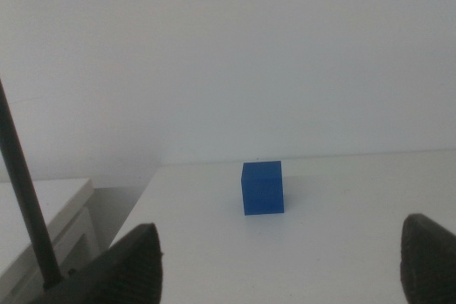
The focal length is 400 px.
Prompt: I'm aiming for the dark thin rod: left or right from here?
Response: left

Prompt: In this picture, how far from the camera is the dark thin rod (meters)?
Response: 0.404

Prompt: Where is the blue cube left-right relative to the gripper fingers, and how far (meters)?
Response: left by 0.015

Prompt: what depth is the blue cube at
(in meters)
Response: 0.493

